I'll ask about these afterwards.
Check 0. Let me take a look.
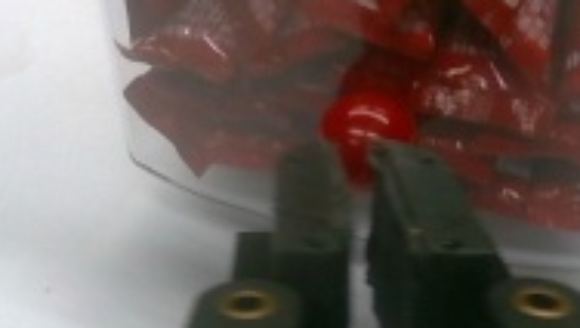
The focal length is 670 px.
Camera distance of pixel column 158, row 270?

16.8cm

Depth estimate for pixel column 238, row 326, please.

6.6cm

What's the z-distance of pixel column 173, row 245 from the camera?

17.4cm

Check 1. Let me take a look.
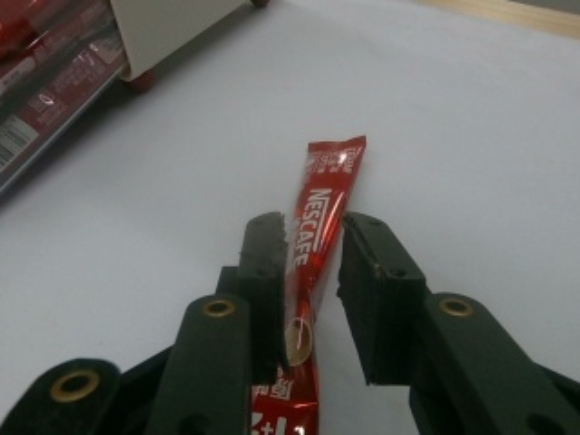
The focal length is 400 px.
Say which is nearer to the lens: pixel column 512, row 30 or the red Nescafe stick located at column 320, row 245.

the red Nescafe stick located at column 320, row 245

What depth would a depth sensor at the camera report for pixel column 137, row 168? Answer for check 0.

19.9cm

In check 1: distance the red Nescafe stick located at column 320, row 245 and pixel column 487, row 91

15.5cm

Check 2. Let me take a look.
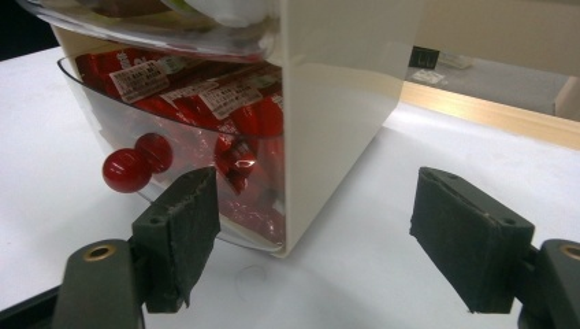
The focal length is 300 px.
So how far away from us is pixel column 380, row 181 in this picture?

19.1cm

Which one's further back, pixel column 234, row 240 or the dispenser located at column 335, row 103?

pixel column 234, row 240

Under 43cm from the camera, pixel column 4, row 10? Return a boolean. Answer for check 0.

true

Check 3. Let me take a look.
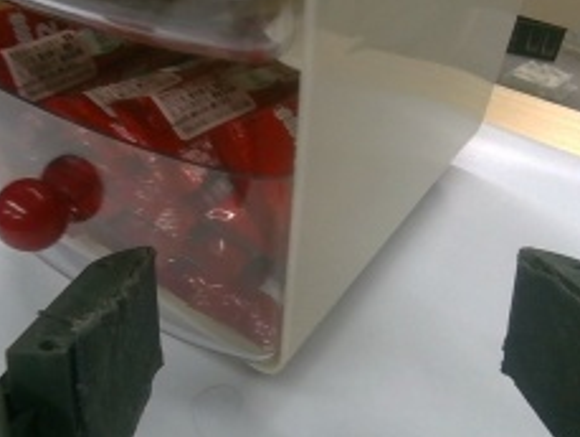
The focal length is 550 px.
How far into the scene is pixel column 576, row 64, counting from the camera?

198.4cm

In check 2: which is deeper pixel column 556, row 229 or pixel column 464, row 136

pixel column 464, row 136

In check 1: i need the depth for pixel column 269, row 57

23.7cm

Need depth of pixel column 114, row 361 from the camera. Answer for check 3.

7.7cm

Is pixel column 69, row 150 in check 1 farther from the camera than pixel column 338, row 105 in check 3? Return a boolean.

true

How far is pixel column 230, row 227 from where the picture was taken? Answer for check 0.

17.9cm

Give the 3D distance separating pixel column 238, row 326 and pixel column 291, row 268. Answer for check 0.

1.2cm

